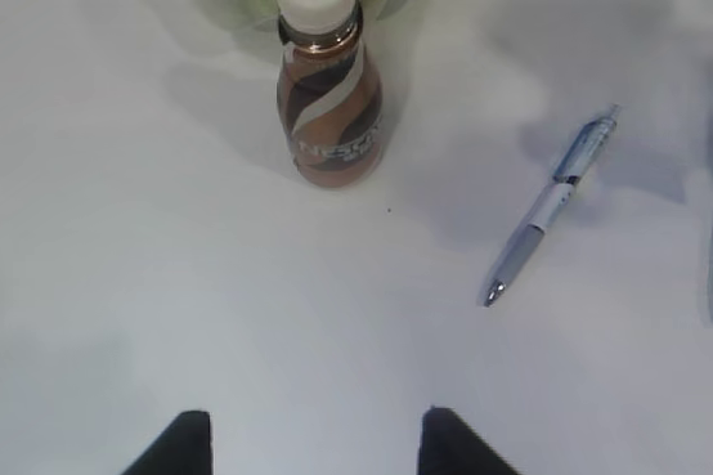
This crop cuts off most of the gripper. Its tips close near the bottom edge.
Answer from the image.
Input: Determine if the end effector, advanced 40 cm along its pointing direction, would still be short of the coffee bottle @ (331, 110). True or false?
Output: false
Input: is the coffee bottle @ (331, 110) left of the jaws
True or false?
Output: false
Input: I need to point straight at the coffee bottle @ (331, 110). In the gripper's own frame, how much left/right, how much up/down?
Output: 1.0 cm to the right / 4.3 cm up
